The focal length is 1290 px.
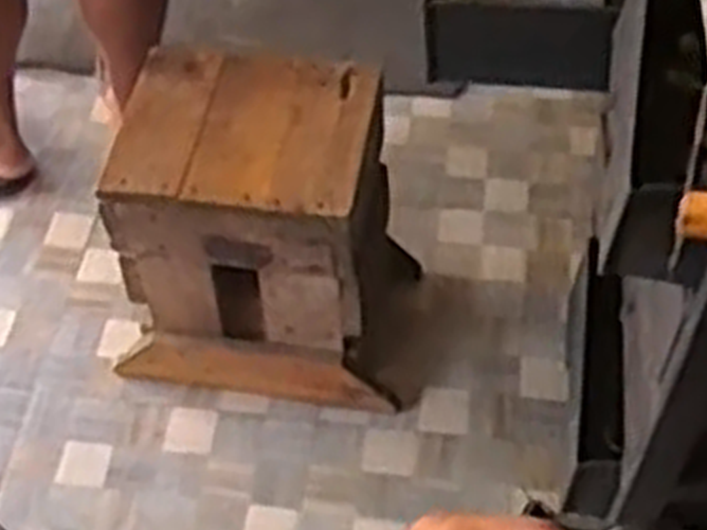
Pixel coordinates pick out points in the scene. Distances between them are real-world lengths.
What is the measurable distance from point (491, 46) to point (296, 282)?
1.214 feet

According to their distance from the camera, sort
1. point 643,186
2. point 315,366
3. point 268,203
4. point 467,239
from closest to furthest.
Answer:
point 643,186 → point 268,203 → point 315,366 → point 467,239

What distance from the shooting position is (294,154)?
59.41 inches

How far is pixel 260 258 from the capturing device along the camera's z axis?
60.61 inches

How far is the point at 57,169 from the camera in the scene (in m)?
2.05

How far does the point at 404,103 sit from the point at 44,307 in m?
0.69

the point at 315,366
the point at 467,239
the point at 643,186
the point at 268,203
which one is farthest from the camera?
the point at 467,239

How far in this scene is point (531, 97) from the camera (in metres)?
2.13

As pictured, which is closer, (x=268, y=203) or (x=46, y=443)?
(x=268, y=203)

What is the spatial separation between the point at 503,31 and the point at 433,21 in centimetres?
8.2

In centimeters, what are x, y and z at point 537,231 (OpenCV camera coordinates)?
(27.5, -5.1, 195.2)

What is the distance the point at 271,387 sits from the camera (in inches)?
69.11

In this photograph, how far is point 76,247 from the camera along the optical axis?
195.8cm

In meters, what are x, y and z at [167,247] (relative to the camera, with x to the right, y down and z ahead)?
(-0.228, -0.022, 1.573)

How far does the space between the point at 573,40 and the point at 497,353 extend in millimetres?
570

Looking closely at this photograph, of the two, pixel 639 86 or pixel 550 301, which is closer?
pixel 639 86

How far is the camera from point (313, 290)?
158.6 cm

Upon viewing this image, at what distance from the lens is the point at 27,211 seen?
2001 millimetres

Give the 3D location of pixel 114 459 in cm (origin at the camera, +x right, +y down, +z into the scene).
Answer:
(-31.8, 25.7, 172.1)

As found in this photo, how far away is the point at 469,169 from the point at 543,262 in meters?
0.20

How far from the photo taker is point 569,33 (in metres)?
1.45

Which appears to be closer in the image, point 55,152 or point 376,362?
point 376,362

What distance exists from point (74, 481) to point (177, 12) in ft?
2.88
